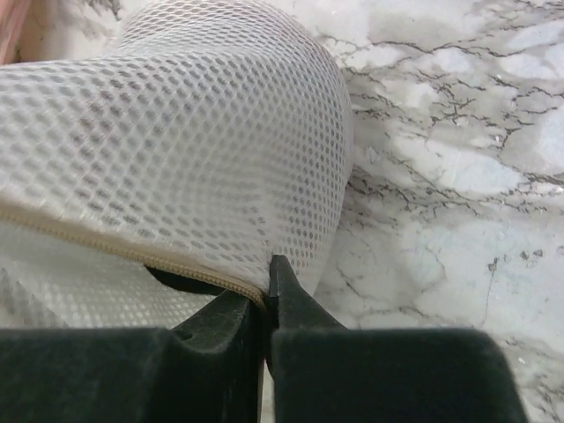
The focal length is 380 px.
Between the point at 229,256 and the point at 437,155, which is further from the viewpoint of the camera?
the point at 437,155

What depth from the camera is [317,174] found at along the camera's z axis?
0.170 metres

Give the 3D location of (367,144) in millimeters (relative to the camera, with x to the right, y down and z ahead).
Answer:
(56, -44, 248)

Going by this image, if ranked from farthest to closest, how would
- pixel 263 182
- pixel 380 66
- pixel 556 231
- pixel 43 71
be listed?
pixel 380 66 > pixel 556 231 > pixel 263 182 > pixel 43 71

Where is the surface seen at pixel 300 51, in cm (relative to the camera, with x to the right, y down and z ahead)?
(0.8, -7.1, 16.8)

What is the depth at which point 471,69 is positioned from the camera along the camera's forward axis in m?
0.221

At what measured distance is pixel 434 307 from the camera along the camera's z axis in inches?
9.39

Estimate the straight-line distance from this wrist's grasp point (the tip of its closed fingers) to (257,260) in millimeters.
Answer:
26

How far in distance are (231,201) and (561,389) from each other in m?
0.223

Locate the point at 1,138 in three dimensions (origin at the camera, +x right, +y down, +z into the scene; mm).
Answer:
(-63, -16, 86)

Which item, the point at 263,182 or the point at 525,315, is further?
the point at 525,315

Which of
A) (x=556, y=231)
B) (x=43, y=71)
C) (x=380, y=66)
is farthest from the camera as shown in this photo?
(x=380, y=66)

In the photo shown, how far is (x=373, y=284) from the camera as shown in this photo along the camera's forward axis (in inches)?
9.97

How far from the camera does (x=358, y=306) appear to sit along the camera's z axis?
10.17 inches

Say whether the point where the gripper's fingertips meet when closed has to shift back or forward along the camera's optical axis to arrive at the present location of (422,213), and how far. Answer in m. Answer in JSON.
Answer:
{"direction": "forward", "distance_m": 0.089}

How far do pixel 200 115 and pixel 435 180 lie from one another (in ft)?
0.547

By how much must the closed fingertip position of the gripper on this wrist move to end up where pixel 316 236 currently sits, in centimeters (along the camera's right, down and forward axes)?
(2.1, -0.8, 2.4)

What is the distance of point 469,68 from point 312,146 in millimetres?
126

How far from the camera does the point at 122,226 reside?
0.097m

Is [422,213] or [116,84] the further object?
[422,213]

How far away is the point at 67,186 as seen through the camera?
92mm

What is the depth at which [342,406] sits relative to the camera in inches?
1.18

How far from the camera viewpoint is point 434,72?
9.03 inches

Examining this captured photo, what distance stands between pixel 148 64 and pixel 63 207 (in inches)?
1.91

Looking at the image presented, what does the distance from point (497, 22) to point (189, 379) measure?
0.831ft

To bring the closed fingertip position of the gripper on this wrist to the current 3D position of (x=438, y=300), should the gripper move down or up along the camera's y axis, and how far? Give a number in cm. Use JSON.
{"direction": "down", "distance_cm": 3.7}

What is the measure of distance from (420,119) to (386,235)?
0.249 ft
